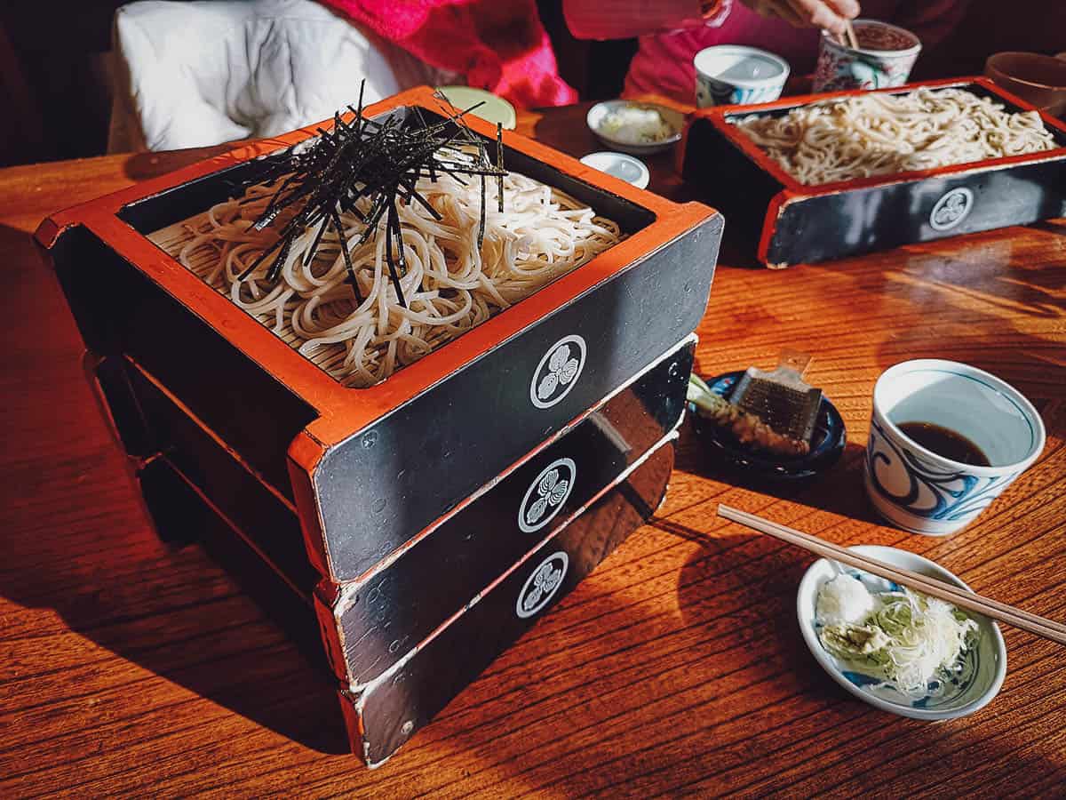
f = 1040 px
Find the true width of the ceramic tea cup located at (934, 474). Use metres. 0.085
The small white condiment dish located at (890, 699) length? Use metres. 0.098
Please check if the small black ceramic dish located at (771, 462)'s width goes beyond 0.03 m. yes
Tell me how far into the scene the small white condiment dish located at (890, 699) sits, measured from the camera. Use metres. 0.451
